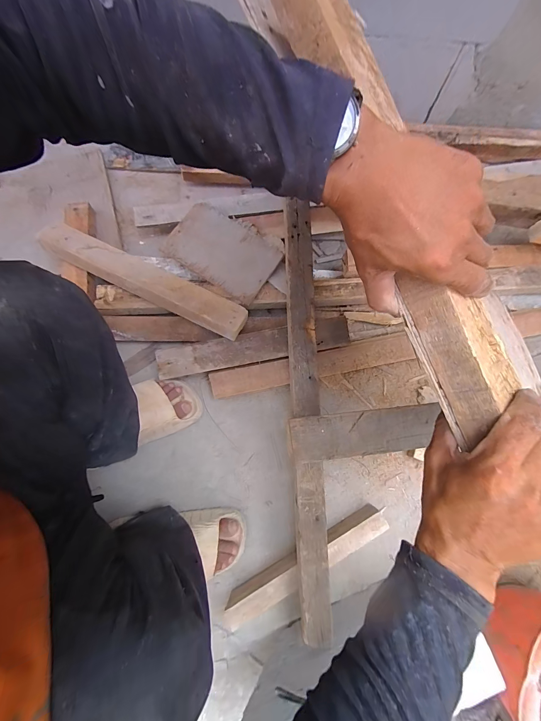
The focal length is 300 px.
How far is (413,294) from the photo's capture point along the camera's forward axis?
252mm

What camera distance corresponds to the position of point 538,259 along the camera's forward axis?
70.5 cm

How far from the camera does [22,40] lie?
15.6 cm

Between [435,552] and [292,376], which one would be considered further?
[292,376]

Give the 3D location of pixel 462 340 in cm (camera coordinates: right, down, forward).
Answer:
(15.3, -1.6, 23.5)

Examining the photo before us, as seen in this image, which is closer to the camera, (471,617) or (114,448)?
(471,617)

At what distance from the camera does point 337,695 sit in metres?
0.230

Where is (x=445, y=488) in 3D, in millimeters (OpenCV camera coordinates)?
(144, 105, 244)

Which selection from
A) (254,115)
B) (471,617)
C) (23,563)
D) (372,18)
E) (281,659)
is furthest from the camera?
(372,18)

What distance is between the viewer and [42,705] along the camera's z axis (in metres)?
0.181

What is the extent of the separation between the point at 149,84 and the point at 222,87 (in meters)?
0.043

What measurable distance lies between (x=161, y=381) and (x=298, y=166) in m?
0.571

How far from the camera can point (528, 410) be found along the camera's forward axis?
22.1 cm

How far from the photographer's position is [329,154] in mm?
179

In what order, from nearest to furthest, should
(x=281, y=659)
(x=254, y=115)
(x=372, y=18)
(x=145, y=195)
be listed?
(x=254, y=115), (x=281, y=659), (x=372, y=18), (x=145, y=195)

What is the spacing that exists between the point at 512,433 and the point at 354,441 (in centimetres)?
29.9

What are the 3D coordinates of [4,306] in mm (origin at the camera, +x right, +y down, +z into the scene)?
(-224, -46, 250)

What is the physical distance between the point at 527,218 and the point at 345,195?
688mm

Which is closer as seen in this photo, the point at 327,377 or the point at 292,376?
the point at 292,376

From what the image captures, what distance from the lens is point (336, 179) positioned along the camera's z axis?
0.657 ft

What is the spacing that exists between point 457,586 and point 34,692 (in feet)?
0.959

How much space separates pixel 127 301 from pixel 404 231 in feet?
2.056

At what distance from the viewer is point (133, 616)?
0.229 meters
